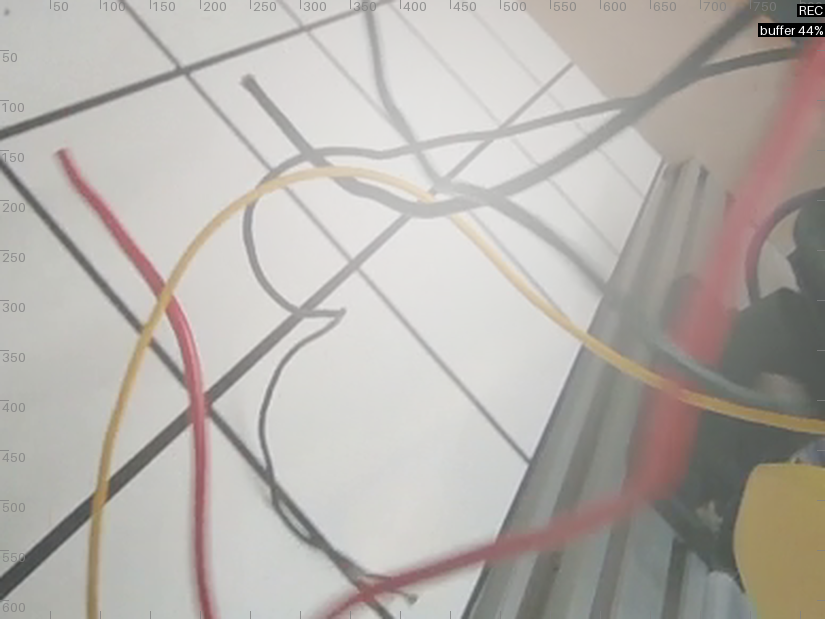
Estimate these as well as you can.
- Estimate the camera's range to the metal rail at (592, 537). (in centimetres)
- Approx. 30.8 cm.
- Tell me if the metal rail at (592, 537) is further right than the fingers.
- Yes.
